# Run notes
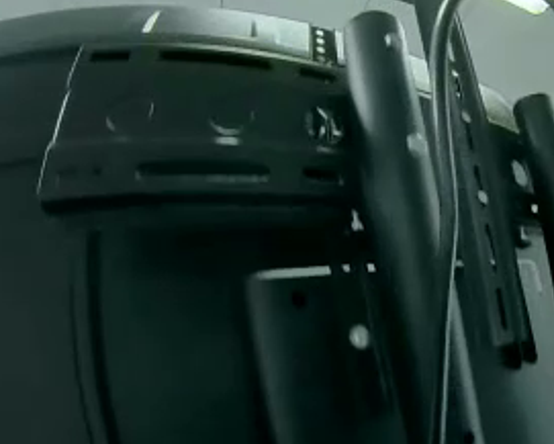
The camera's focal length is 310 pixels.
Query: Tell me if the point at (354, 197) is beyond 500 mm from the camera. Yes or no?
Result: No
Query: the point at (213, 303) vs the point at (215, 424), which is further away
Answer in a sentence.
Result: The point at (213, 303) is deeper.
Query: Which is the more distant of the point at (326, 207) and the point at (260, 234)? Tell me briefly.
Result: The point at (260, 234), by depth.
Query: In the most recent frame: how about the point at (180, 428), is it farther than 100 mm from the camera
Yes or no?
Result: Yes
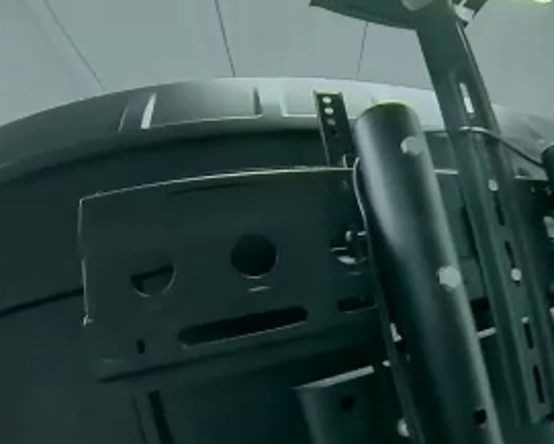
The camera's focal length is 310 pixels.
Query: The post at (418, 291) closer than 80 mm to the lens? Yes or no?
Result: No
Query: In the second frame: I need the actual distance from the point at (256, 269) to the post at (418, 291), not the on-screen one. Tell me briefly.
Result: Looks like 105 mm.
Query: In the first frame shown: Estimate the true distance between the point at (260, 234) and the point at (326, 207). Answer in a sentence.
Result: My estimate is 63 mm.
